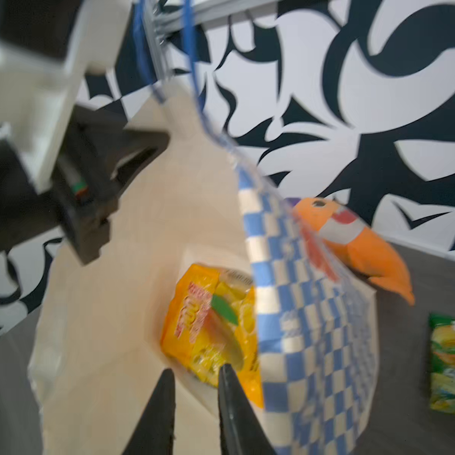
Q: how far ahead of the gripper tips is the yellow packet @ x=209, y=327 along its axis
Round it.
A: 20 centimetres.
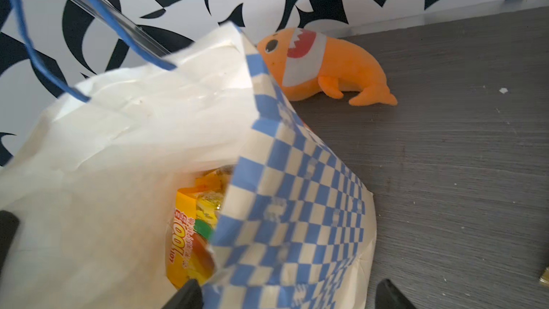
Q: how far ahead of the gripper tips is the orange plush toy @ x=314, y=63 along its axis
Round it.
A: 29 centimetres.
